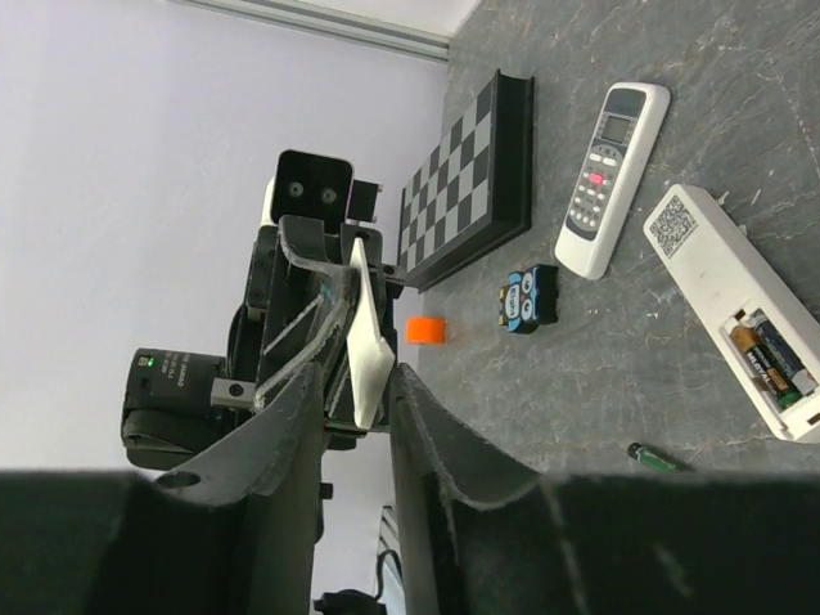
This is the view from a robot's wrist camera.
Prompt: What's the end-to-end length of the long white plastic remote control near (635, 103)? Tell me briefly.
Response: 0.131 m or so.

